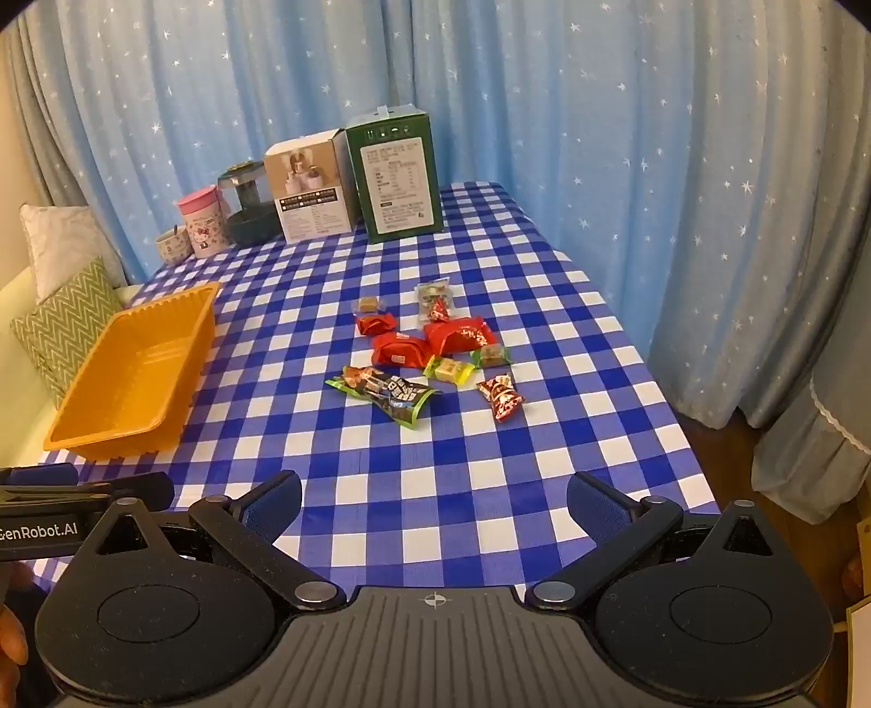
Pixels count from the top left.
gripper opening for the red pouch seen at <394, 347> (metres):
0.034
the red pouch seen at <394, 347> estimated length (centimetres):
5.9
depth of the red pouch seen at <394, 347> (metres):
0.414
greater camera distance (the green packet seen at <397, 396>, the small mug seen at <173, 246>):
small mug
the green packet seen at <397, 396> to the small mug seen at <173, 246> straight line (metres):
0.716
